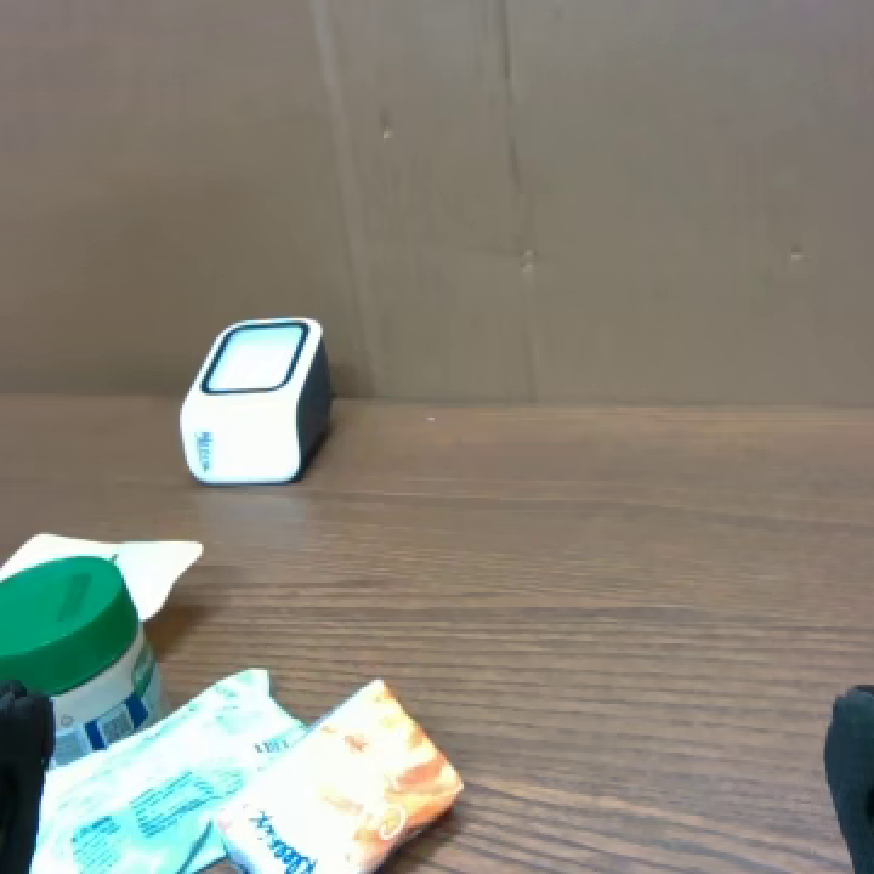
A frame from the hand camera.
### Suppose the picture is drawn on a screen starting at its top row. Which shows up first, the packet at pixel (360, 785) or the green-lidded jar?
the green-lidded jar

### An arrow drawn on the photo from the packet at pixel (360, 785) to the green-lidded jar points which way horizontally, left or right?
left

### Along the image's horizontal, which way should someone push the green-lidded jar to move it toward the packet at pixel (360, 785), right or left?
right

